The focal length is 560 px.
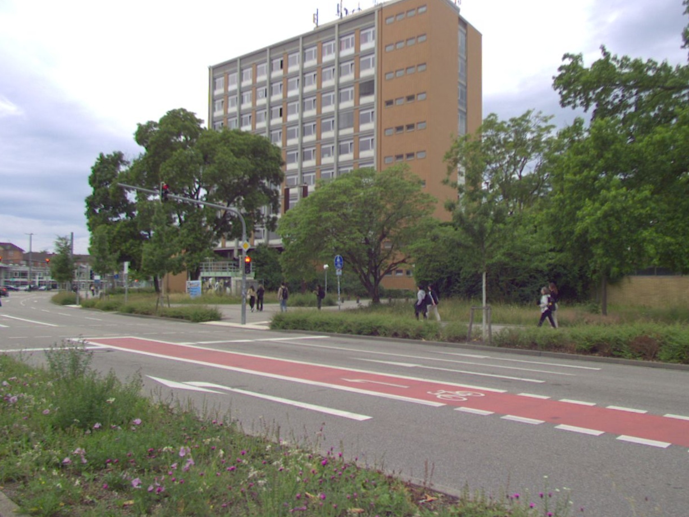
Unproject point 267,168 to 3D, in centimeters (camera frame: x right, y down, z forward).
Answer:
(-814, -924, 5921)

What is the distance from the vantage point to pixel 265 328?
24.5m

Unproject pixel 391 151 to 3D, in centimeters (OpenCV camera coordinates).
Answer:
(608, -1344, 7235)

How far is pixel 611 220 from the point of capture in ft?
61.4

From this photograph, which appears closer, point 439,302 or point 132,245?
point 439,302

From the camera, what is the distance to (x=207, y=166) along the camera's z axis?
186ft

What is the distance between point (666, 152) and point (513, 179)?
28438 mm

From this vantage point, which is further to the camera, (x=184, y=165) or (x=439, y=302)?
(x=184, y=165)

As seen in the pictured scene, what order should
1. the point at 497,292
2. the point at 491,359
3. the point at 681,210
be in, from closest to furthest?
the point at 491,359
the point at 681,210
the point at 497,292

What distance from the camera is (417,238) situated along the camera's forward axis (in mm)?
29360

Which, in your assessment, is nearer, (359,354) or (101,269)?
(359,354)

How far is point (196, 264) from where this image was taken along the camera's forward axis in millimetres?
55088

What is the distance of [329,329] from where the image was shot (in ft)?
68.8

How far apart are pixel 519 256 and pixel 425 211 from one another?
228 inches

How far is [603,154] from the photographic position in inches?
815

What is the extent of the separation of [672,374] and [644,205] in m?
9.38

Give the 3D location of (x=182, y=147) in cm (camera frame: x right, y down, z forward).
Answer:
(-1906, -1268, 6632)

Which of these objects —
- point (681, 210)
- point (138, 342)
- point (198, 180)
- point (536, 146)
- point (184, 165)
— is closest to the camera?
point (138, 342)

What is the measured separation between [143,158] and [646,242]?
2000 inches

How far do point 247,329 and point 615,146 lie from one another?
52.8ft

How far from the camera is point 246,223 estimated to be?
5923 centimetres

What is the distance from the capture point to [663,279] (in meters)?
31.0

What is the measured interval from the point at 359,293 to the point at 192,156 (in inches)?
837
